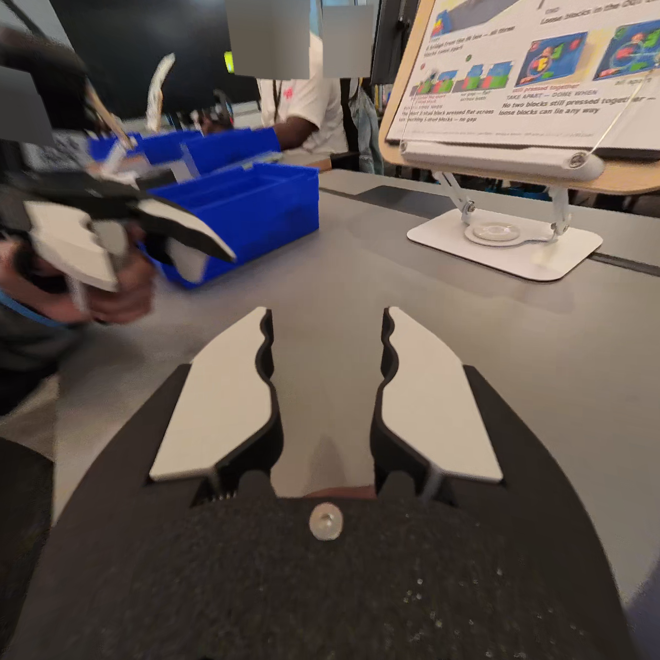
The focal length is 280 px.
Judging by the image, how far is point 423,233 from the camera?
0.46m

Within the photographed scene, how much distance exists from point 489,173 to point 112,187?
362 millimetres

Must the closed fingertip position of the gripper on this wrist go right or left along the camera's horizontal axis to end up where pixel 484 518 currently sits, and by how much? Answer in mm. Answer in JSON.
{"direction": "right", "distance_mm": 30}

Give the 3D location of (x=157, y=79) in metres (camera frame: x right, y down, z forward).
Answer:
(-1.102, -1.601, 1.773)

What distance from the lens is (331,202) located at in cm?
64.3

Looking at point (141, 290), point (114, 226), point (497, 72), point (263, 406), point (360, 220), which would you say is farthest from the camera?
point (360, 220)

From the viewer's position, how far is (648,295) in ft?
0.95

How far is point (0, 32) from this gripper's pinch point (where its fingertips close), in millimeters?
244

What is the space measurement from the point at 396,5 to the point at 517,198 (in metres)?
0.88

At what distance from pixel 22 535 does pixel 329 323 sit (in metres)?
0.30

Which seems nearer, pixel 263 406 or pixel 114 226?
pixel 263 406

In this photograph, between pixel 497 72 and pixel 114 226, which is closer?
pixel 114 226

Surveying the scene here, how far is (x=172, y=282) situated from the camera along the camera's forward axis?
0.44 meters

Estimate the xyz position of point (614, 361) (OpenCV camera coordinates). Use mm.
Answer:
(241, 27, 235)

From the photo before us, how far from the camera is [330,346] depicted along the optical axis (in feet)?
0.95

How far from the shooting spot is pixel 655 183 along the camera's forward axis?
214 millimetres

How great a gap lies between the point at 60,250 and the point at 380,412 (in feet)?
0.63

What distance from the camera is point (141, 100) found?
9.323 ft

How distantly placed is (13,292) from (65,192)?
105 mm

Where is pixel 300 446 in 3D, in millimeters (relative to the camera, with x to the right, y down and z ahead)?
(-23, 89, 211)

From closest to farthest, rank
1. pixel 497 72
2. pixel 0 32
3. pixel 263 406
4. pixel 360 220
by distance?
pixel 263 406 → pixel 0 32 → pixel 497 72 → pixel 360 220

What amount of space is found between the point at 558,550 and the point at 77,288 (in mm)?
245

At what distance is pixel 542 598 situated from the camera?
4.1 cm

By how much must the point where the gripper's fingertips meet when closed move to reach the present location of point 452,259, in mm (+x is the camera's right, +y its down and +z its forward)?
(173, -90, 247)

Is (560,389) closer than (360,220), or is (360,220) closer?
(560,389)

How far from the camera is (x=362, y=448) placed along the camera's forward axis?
0.20 m

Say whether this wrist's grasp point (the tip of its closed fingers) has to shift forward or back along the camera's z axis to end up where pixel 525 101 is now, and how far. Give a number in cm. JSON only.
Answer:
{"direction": "forward", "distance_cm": 12.7}
